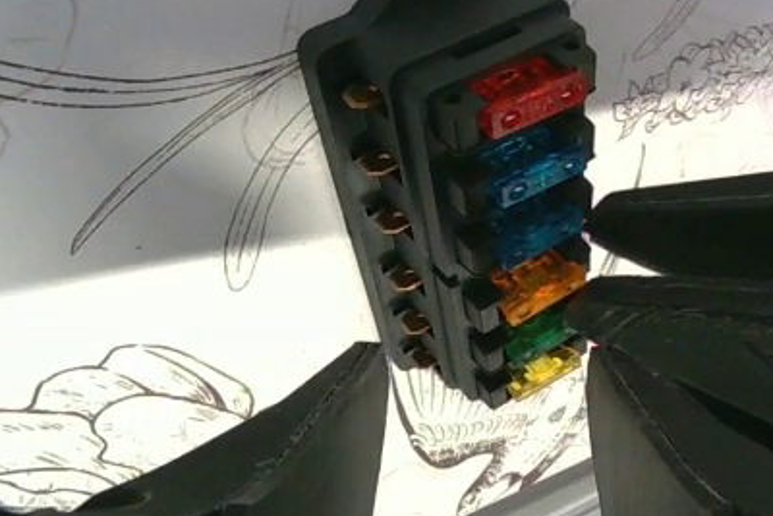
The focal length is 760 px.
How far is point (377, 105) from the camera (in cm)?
13.0
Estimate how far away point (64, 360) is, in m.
0.144
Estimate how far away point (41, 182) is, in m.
0.121
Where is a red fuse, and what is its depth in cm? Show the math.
Pixel: (526, 91)
Endpoints: (516, 62), (540, 121)
Apparent span = √((540 - 516)² + (121 - 62)²) = 64 px
Physical span ≈ 1.1 cm
Depth = focal length × physical span / apparent span = 760 × 1.1 / 64 = 13.1 cm
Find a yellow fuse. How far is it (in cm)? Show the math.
Pixel: (561, 360)
Endpoints: (508, 387), (579, 351)
Apparent span = √((579 - 508)² + (387 - 351)²) = 80 px
Physical span ≈ 1.8 cm
Depth = focal length × physical span / apparent span = 760 × 1.8 / 80 = 17.1 cm
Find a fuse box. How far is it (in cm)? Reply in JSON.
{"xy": [449, 86], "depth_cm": 12.1}
